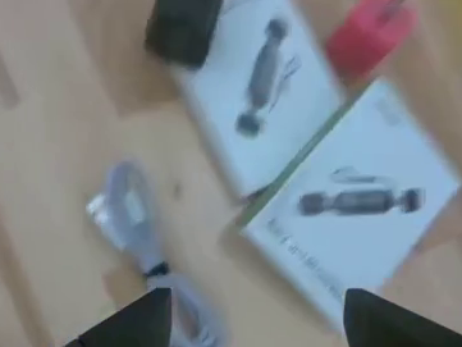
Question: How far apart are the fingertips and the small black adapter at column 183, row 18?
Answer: 15.0 cm.

